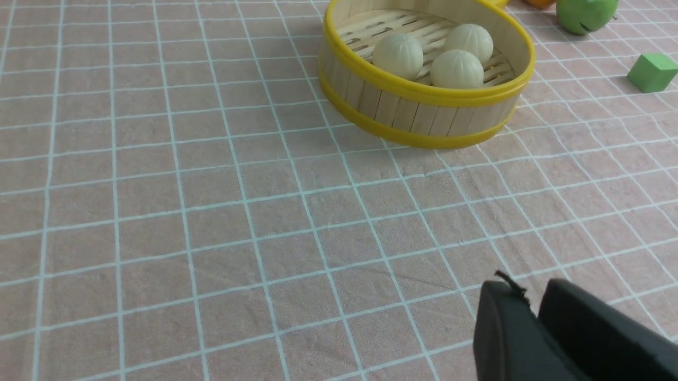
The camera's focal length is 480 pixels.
Of the two, pixel (657,156) and pixel (606,293), the one nearest the camera is pixel (606,293).
Weighing pixel (435,90) against pixel (338,356) for camera distance, the nearer is pixel (338,356).
Between pixel (285,82) and pixel (55,111), the one lying at greater depth is pixel (285,82).
Pixel (394,85) has a depth from the camera of forty-four centimetres.
